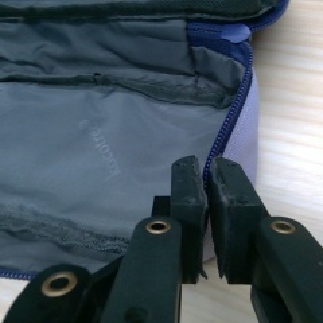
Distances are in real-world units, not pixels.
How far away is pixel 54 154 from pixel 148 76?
73 mm

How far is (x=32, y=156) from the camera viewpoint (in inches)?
6.88

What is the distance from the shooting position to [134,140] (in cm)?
16.4

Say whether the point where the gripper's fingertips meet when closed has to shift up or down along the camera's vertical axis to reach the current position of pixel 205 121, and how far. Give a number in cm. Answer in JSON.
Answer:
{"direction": "up", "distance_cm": 2.8}

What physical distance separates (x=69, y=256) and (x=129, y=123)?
0.079 m

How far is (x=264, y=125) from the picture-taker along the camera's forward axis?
15.8cm

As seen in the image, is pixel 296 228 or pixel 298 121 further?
pixel 298 121

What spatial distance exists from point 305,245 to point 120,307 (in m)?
0.040

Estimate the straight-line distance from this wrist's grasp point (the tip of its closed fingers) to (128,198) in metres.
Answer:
0.042

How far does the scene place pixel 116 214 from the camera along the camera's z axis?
13.5 cm

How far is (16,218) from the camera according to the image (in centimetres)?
15.3

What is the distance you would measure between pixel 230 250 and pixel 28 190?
128 millimetres

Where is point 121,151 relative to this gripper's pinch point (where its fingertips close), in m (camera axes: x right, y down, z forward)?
(-0.036, -0.012, 0.050)

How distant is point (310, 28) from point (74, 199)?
0.179 metres

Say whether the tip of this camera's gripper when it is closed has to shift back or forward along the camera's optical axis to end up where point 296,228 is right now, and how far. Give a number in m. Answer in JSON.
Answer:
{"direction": "back", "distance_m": 0.045}

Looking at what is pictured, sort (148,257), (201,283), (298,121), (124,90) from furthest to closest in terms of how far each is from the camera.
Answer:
(124,90) → (298,121) → (201,283) → (148,257)

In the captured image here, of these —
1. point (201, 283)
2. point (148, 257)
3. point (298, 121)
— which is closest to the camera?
point (148, 257)

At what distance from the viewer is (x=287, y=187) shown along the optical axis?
13.9 cm

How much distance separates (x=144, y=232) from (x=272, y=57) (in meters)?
0.155

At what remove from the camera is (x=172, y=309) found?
0.048 metres

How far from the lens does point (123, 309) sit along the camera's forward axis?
4.9cm

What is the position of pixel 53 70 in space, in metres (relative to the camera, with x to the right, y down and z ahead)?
(-0.073, -0.062, 0.202)

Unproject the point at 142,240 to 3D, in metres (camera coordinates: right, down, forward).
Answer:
(-0.004, 0.018, 0.066)

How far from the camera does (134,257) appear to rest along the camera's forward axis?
0.201 feet

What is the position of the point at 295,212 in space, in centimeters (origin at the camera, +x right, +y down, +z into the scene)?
(6.3, 2.4, 13.3)

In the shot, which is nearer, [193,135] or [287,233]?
[287,233]

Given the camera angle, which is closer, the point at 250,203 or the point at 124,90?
the point at 250,203
